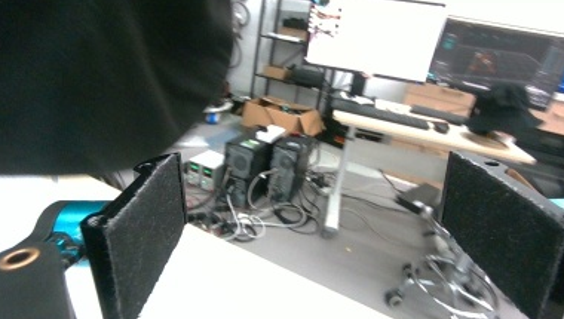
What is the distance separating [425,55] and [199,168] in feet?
4.385

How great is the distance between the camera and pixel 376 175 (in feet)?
8.461

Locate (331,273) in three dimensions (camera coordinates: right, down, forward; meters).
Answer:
(0.221, 0.509, 1.442)

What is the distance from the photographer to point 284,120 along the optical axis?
2698mm

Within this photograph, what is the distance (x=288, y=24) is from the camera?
10.660 ft

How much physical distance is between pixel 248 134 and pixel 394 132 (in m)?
0.803

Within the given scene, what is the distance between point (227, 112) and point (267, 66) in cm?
64.8

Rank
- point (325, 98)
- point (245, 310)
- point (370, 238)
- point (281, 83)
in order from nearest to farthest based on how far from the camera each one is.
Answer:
point (245, 310), point (370, 238), point (325, 98), point (281, 83)

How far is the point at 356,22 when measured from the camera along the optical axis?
158.8cm

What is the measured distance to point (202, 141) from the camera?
2.631 metres

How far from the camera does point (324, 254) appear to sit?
155.4 centimetres

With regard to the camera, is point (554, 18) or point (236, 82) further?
point (236, 82)

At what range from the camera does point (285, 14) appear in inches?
130.05

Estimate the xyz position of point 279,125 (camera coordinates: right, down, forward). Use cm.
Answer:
(-1.9, -28.9, 273.1)

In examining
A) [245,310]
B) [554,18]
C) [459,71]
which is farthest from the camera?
[554,18]

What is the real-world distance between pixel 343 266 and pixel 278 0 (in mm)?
2792

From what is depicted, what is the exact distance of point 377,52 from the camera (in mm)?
1602

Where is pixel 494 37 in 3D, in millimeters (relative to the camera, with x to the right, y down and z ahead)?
(960, -550, 1449)

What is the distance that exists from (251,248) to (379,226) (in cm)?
79.8

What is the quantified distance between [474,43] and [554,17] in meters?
1.348

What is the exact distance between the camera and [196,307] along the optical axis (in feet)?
1.245

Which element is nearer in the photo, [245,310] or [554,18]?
[245,310]
